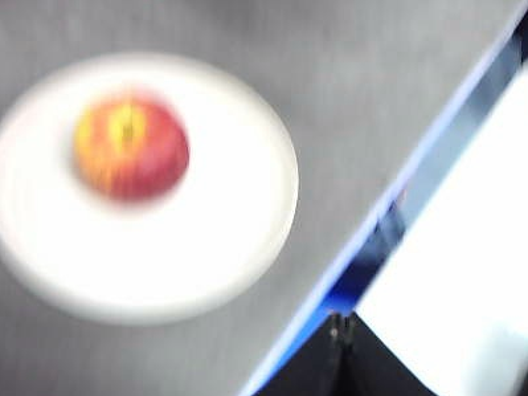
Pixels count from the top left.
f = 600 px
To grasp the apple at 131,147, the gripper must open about 3.0 inches.
